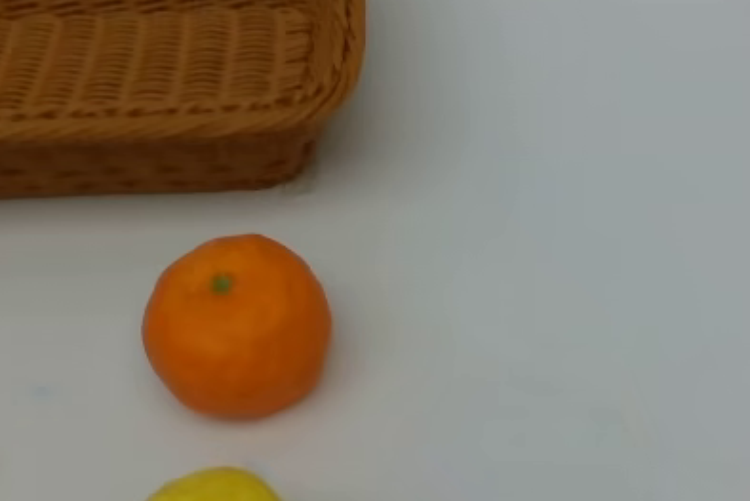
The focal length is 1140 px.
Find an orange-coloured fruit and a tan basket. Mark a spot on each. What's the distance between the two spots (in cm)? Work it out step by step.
Orange-coloured fruit: pixel (238, 313), depth ~ 41.8 cm
Tan basket: pixel (113, 42), depth ~ 63.2 cm
Gap across the image ~ 17.4 cm
Depth gap = 63.2 - 41.8 = 21.4 cm
Straight-line distance = sqrt(gap across the image**2 + depth gap**2) = sqrt(17.4**2 + 21.4**2) = 27.6 cm
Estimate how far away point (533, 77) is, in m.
0.59
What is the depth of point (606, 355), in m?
0.46
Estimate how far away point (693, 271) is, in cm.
48.9
